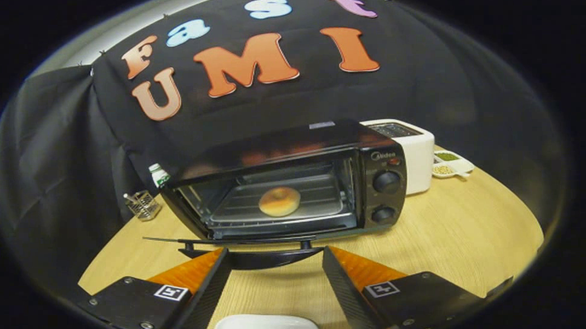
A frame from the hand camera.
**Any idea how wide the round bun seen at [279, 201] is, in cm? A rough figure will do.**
About 7 centimeters.

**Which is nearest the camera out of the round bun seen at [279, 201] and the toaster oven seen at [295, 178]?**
The round bun is nearer the lens.

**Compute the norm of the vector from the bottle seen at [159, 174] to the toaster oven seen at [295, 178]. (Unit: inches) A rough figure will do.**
Looks like 18 inches.

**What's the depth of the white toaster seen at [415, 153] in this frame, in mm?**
Depth: 297 millimeters.

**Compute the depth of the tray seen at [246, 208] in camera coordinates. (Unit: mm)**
366 millimeters or so.

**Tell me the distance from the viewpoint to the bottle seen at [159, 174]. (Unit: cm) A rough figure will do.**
Its depth is about 59 centimeters.

